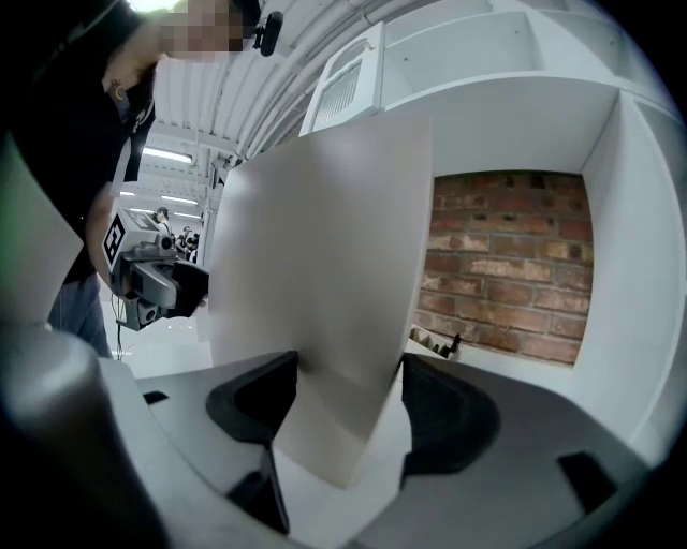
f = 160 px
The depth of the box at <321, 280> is 9.3 centimeters.
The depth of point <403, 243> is 7.2 centimeters.
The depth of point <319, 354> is 9.2 centimeters.
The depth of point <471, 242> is 36.6 centimeters.
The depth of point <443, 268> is 41.6 centimeters.
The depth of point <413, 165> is 7.2 centimeters.
